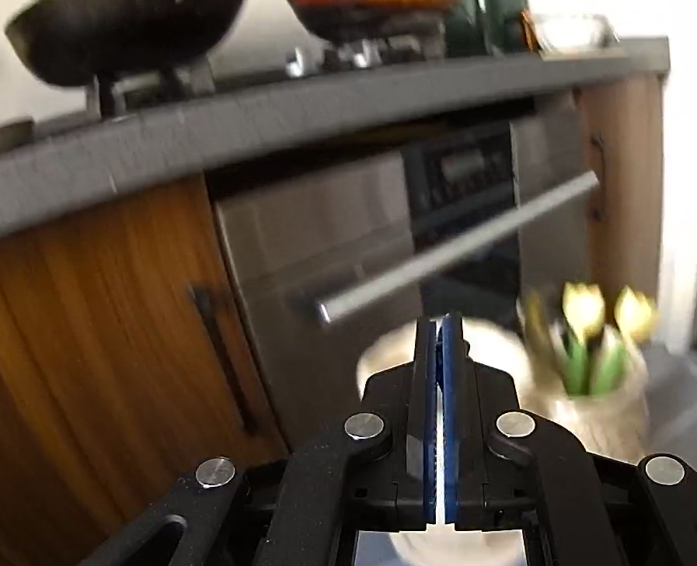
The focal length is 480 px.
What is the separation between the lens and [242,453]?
17.49 inches

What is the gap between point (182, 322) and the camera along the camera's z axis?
0.38 meters

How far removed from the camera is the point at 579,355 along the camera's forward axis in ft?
0.89

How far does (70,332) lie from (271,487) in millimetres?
319

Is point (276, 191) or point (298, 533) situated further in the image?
point (276, 191)

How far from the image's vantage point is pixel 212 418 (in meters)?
0.42

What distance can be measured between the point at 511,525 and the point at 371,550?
27.5 centimetres

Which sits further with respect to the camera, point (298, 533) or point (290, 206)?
point (290, 206)

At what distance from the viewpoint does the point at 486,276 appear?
1.987 feet

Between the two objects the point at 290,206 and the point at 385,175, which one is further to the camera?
the point at 385,175

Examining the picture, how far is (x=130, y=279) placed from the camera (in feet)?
1.14

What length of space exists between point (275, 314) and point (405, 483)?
0.37 metres

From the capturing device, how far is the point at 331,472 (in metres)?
0.07

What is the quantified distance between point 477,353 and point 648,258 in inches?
38.67

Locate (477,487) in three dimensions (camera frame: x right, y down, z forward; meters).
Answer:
(0.020, 0.034, 0.072)

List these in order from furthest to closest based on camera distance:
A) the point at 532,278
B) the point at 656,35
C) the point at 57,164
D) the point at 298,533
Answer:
the point at 656,35
the point at 532,278
the point at 57,164
the point at 298,533

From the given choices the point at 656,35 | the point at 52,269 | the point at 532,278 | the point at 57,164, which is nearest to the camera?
the point at 57,164

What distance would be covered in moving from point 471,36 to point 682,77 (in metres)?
0.53

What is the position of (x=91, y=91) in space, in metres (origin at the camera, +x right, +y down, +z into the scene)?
(-0.348, -0.229, 0.525)

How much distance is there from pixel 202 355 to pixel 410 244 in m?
0.25

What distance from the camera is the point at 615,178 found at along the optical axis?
2.558ft

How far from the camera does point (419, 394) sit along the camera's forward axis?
0.305 ft

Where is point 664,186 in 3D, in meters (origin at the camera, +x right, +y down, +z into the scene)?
(0.766, -0.219, 0.966)
